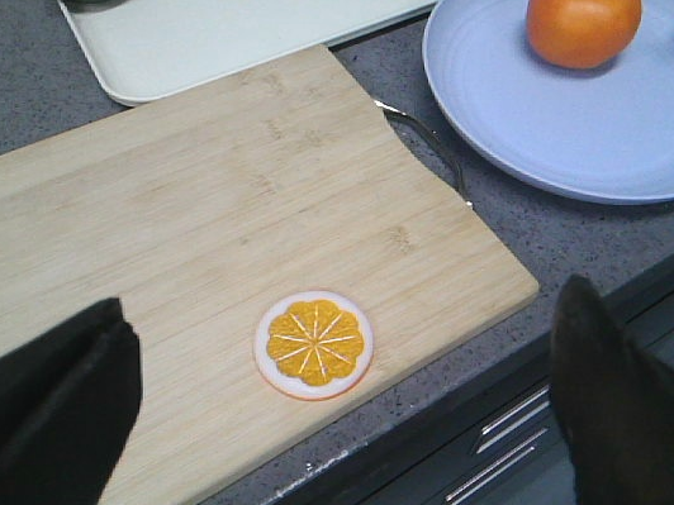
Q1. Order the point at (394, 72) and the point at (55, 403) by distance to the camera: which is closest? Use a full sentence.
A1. In the depth comparison of the point at (394, 72) and the point at (55, 403), the closer one is the point at (55, 403).

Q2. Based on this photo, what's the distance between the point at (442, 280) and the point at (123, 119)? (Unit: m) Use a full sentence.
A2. The distance of the point at (442, 280) from the point at (123, 119) is about 0.228m.

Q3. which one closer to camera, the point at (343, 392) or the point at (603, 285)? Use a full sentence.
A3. Weighing the point at (343, 392) against the point at (603, 285) for camera distance, the nearer is the point at (343, 392).

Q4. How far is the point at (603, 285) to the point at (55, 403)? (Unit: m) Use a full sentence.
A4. From the point at (603, 285) to the point at (55, 403) it is 0.322m.

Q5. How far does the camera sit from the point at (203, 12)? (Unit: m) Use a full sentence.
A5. Seen from the camera, the point at (203, 12) lies at a depth of 0.485m.

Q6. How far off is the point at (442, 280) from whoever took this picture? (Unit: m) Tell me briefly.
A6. The point at (442, 280) appears at a camera distance of 0.332m.

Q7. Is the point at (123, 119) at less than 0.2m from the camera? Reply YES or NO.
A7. NO.

